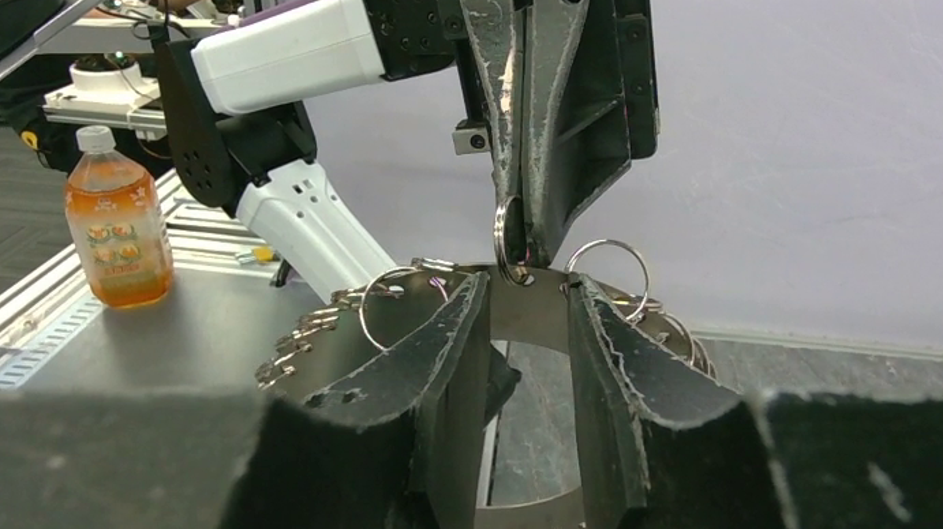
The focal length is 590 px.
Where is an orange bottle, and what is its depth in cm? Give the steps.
Pixel: (113, 203)
Edges: (92, 127), (136, 304)
Size in pixels = sqrt((136 - 92)^2 + (304 - 127)^2) = 182 px
Real size ≈ 20.3 cm
Distance = focal length * real size / size in pixels = 590 * 20.3 / 182 = 65.8 cm
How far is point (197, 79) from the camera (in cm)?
41.0
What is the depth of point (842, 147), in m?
0.684
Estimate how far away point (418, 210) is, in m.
0.758
